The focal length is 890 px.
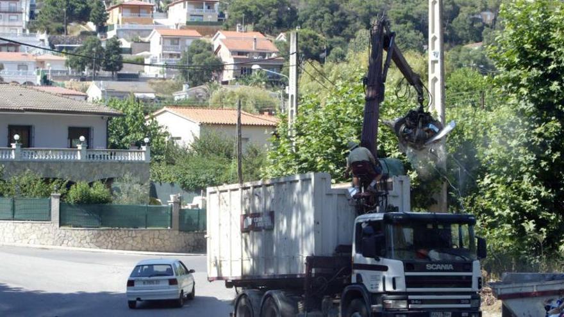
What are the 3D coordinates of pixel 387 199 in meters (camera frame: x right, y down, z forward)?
(2.01, 0.78, 16.98)

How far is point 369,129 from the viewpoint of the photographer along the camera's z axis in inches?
749

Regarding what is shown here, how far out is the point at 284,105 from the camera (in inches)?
2795

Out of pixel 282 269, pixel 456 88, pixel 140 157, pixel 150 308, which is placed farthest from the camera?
pixel 456 88

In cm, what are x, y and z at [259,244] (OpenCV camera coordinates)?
(-48, 181, 1873)

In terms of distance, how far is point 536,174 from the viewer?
2078 cm

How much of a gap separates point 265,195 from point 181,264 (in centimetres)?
889

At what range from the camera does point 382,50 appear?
64.4ft

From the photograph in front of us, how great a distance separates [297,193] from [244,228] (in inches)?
112

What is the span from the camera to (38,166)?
50562 mm

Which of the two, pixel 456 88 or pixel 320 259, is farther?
pixel 456 88

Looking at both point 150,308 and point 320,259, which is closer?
point 320,259

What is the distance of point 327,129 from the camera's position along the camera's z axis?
26641 millimetres

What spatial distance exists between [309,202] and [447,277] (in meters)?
2.96

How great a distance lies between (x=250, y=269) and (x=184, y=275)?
7.68 meters

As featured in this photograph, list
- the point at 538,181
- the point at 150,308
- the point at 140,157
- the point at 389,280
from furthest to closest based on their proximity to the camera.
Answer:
1. the point at 140,157
2. the point at 150,308
3. the point at 538,181
4. the point at 389,280

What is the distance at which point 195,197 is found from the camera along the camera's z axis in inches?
2317

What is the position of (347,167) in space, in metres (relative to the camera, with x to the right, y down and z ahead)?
(1.32, 0.18, 17.84)

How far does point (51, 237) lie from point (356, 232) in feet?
101

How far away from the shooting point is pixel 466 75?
7575 centimetres

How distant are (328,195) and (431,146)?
4.69 metres

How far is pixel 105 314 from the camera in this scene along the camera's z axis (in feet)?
78.1

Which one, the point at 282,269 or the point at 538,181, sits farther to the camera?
the point at 538,181
